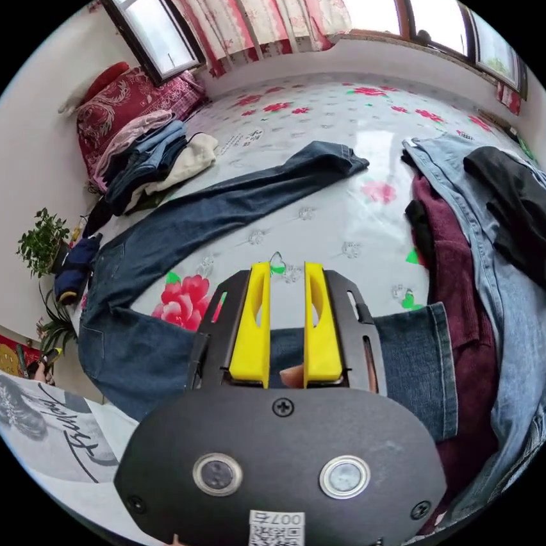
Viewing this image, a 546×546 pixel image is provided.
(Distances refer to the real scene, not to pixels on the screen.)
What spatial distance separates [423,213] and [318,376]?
0.401 meters

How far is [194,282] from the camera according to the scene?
413mm

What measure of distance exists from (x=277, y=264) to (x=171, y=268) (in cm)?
30.7

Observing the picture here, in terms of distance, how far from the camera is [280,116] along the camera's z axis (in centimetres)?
67.7

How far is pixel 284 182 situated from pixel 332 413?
1.532ft

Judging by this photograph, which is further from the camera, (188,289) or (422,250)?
(188,289)

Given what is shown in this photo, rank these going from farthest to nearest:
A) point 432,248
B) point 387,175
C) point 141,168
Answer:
point 141,168 → point 387,175 → point 432,248

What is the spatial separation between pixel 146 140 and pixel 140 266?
18.55 inches

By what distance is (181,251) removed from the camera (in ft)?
1.500

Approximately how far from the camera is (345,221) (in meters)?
0.365

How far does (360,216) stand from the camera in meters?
0.360

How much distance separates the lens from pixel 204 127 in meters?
0.907

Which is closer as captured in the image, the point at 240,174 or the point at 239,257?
the point at 239,257

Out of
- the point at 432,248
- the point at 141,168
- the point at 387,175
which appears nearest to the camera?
the point at 432,248

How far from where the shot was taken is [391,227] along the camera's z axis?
33.0 centimetres

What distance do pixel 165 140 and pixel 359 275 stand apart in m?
0.817

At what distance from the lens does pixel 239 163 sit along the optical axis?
1.869 feet

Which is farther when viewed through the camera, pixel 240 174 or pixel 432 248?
pixel 240 174

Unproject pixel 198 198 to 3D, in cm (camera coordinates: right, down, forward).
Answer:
(-23.7, -23.1, 51.1)

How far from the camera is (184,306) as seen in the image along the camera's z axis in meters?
0.394

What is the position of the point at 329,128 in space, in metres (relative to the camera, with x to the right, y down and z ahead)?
(0.213, -0.551, 0.534)

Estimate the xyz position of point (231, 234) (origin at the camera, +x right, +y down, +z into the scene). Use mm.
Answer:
(-106, -95, 439)

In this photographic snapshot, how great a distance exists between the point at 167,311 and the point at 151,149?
0.598 m
